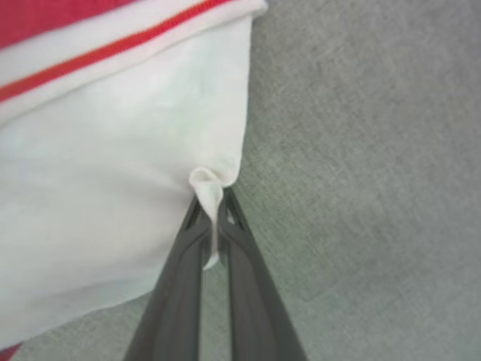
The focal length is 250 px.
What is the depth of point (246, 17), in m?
0.08
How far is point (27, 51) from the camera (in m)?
0.08
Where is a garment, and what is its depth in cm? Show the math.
Location: (49, 173)
Edges: (29, 38), (121, 301)
Size in the image = sqrt((121 - 29)**2 + (301 - 38)**2) = 279 px
Real size ~ 10.8 cm
Depth = focal length * real size / size in the image = 250 * 10.8 / 279 = 9.7 cm
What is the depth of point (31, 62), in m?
0.08
